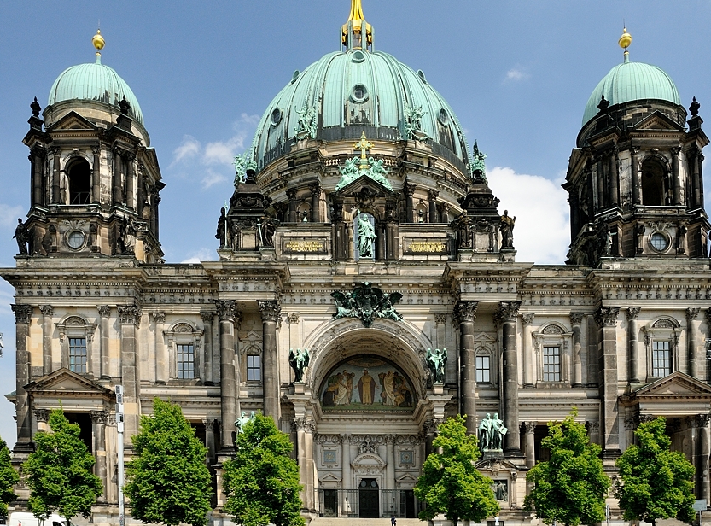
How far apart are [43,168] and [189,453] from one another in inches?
879

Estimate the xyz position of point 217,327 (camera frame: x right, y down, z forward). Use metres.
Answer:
(-8.66, 4.04, 64.88)

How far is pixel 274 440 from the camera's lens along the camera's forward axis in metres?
54.6

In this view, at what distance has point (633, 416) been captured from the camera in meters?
62.7

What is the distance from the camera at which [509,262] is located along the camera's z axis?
63857mm

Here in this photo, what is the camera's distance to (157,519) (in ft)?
175

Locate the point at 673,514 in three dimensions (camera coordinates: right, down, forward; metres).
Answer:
(16.79, 13.30, 54.57)

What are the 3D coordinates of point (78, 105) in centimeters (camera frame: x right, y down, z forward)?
(-1782, -1012, 6668)

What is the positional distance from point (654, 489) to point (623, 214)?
18711 millimetres

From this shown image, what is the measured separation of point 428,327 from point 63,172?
25121mm

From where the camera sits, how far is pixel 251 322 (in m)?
65.4

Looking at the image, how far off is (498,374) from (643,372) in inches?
350

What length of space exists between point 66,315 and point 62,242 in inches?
185

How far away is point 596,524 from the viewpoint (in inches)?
2305

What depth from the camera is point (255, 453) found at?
53929 mm

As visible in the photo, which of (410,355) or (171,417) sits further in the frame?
(410,355)

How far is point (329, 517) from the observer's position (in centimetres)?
6860

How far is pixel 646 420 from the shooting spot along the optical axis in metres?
61.4

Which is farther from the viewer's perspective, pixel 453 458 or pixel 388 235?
pixel 388 235

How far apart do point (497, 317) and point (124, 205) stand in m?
24.7

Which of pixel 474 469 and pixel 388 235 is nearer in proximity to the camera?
pixel 474 469
